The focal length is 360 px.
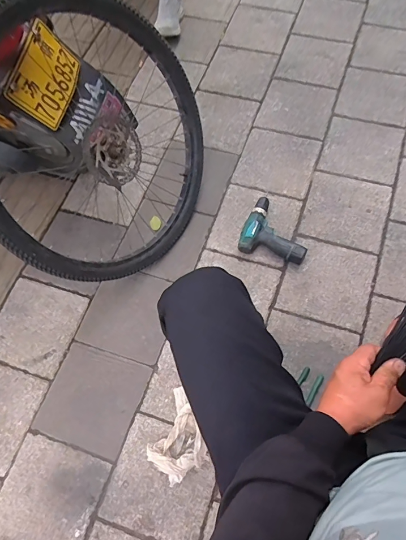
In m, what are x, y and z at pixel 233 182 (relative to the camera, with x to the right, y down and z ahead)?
(0.101, -0.278, 1.192)

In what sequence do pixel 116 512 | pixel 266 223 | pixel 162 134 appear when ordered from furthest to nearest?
pixel 162 134, pixel 266 223, pixel 116 512

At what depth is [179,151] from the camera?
3.560 ft

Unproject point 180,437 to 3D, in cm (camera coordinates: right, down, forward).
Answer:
(-5.4, 41.1, 85.9)

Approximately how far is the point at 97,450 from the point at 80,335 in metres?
0.306

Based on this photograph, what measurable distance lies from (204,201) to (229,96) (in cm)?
45.2

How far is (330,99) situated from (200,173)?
0.556 m

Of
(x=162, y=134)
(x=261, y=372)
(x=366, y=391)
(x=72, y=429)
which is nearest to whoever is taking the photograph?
(x=366, y=391)

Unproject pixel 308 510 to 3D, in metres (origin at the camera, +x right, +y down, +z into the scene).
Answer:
(0.113, 0.259, 0.367)

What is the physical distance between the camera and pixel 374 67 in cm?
130.9

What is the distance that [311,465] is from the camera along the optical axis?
1.285 feet

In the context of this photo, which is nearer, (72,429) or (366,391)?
(366,391)

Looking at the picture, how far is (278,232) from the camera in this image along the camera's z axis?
1.099 m

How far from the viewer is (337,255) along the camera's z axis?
1045mm

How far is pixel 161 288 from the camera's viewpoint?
105.6 cm

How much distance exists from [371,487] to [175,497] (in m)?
0.633

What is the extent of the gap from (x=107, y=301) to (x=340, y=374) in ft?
2.390

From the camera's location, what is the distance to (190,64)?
53.49 inches

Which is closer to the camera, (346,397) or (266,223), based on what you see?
(346,397)

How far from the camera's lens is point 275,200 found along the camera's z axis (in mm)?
1145

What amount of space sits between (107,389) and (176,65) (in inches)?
33.36

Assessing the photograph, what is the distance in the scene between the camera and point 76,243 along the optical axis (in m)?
1.125

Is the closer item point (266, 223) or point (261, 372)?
point (261, 372)
